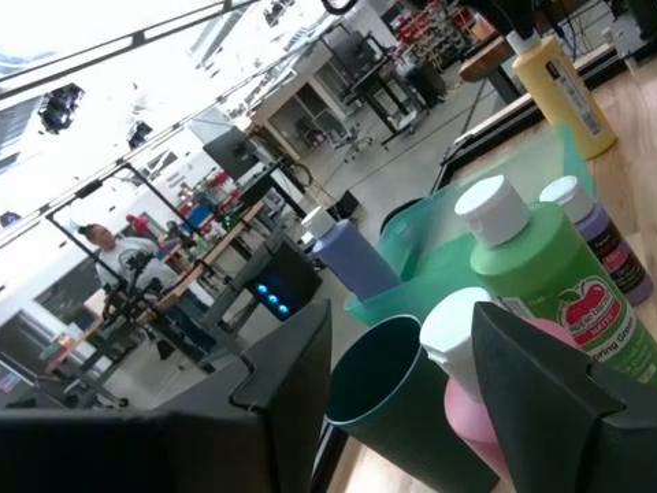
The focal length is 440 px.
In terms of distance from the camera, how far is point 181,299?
3.007 m

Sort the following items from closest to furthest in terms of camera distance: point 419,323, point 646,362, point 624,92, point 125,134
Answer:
1. point 646,362
2. point 419,323
3. point 624,92
4. point 125,134

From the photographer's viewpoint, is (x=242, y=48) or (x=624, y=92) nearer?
(x=624, y=92)

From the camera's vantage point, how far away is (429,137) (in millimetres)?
4316

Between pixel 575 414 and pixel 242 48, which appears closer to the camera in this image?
pixel 575 414

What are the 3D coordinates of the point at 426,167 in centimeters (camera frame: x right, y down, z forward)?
(83.4, -66.7, 371.0)

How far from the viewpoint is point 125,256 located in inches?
122.87

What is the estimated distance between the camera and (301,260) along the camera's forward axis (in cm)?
360.5

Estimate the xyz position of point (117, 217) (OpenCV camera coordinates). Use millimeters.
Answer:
(-1660, -232, 3664)

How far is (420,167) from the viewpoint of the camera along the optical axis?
12.546 feet

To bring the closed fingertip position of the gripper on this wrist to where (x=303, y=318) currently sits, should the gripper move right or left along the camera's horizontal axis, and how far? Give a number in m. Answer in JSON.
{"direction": "left", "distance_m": 0.026}

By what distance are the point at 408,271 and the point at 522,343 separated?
0.503 m

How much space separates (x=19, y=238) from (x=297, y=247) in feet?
7.304

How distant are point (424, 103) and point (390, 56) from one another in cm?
59.7

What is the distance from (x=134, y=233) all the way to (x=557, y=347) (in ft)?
12.119

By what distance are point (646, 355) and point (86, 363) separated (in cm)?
400.8

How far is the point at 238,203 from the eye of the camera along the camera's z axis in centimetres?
335.4

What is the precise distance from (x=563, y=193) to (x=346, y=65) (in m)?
4.832

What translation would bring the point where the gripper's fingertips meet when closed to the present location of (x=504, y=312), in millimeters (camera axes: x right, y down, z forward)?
(18, -6, -14)

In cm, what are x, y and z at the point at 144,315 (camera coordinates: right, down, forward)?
(-122.7, 46.5, 309.0)

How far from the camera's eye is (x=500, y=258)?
0.616 ft

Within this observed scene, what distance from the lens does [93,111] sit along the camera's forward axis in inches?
156.49

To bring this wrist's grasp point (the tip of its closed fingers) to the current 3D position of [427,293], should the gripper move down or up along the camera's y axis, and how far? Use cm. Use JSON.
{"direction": "down", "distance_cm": 2.5}

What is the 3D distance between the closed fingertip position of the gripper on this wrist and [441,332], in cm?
2.7

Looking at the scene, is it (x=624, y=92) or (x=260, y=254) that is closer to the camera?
(x=624, y=92)

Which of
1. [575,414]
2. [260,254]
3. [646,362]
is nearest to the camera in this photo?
[575,414]

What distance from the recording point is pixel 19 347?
11.999ft
